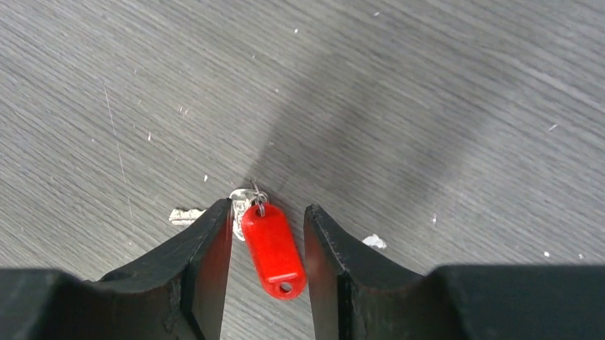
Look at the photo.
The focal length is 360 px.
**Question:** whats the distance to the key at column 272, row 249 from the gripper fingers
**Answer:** The key at column 272, row 249 is 2.3 centimetres away.

